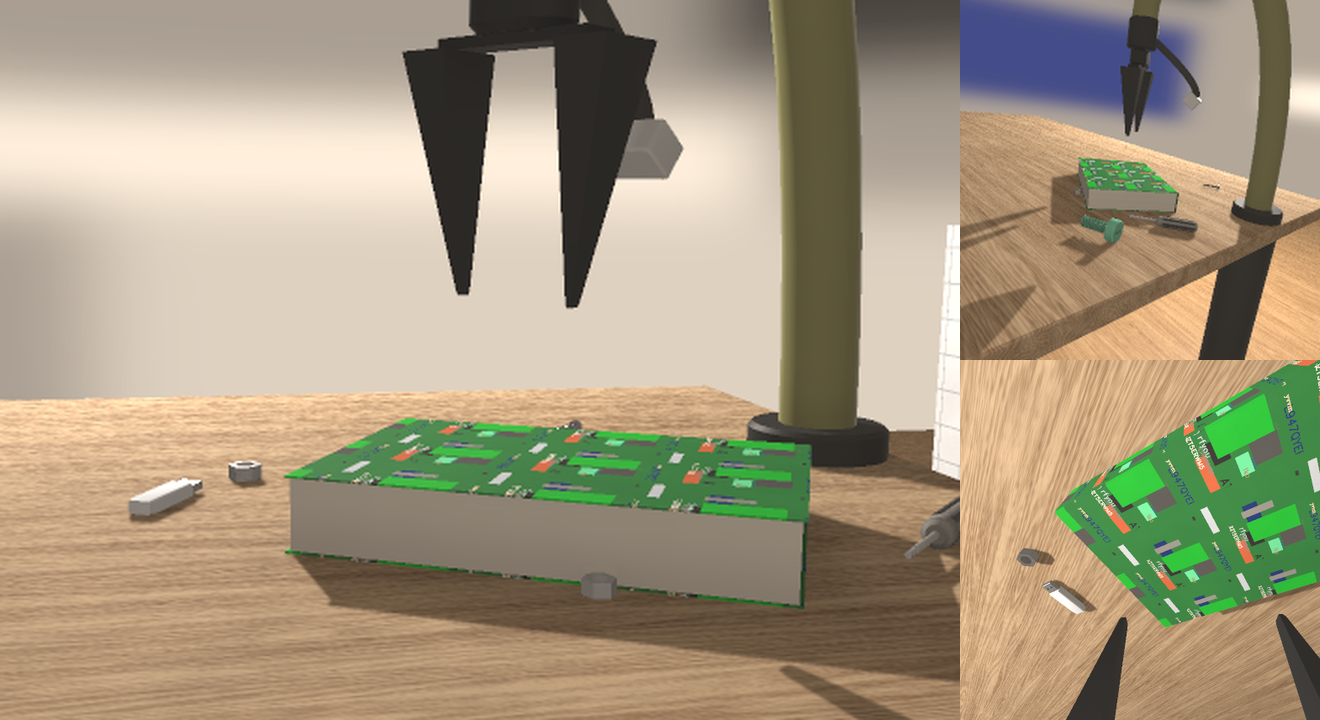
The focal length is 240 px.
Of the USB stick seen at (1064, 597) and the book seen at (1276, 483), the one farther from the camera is the USB stick.
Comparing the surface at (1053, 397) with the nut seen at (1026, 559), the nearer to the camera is the surface at (1053, 397).
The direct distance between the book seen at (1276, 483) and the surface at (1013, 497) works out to twenty centimetres.
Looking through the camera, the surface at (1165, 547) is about eighteen centimetres away.
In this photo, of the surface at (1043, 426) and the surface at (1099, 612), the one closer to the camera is the surface at (1043, 426).
